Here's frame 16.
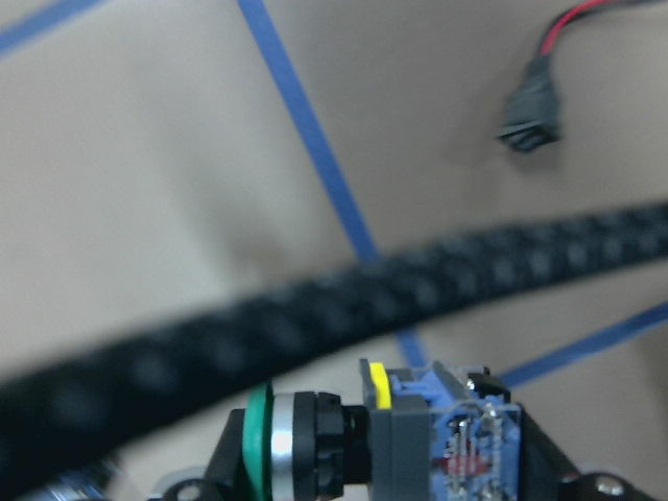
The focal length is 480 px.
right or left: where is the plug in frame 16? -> Right.
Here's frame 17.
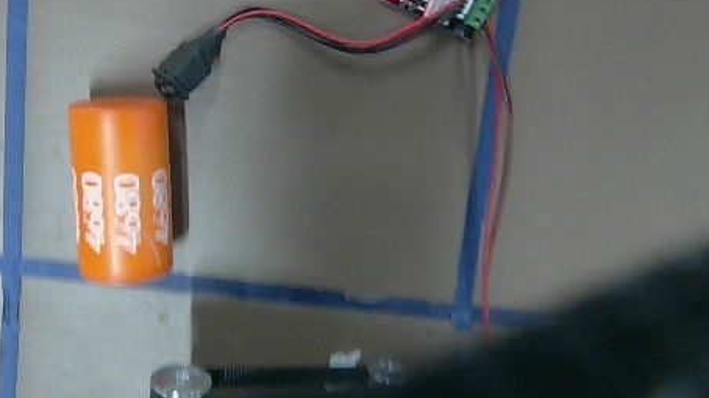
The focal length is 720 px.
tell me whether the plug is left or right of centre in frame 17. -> Left.
